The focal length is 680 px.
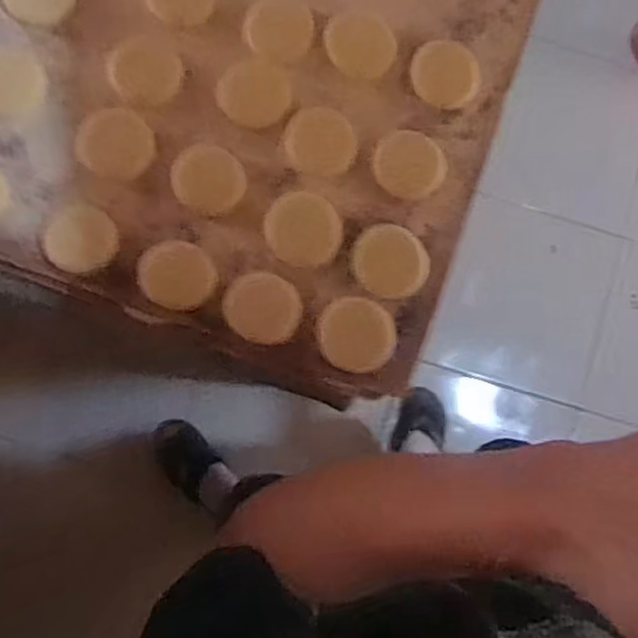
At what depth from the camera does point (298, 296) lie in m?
0.523

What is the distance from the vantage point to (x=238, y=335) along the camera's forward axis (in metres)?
0.523

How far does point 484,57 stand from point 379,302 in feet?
0.732

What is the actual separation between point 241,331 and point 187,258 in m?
0.069

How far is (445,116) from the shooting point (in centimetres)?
53.8

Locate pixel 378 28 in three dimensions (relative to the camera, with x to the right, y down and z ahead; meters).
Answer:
(0.048, -0.237, 0.545)

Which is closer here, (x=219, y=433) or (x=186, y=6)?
(x=186, y=6)

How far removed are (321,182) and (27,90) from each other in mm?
237

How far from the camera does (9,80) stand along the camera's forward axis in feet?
1.746

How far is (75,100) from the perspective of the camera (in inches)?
21.01

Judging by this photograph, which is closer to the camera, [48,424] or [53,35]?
[53,35]

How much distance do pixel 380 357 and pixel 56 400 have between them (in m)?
1.065

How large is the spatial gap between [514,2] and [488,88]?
8.0cm

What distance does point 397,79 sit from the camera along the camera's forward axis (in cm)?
54.0

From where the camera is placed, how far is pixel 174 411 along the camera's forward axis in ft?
4.607

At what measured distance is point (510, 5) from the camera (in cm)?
55.0

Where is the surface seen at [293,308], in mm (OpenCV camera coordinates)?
(-19, -9, 523)

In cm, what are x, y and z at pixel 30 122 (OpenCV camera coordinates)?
(-22.0, -15.1, 53.0)

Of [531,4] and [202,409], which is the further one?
[202,409]

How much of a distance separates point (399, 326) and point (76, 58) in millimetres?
327

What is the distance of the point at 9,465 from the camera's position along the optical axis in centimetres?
140.9
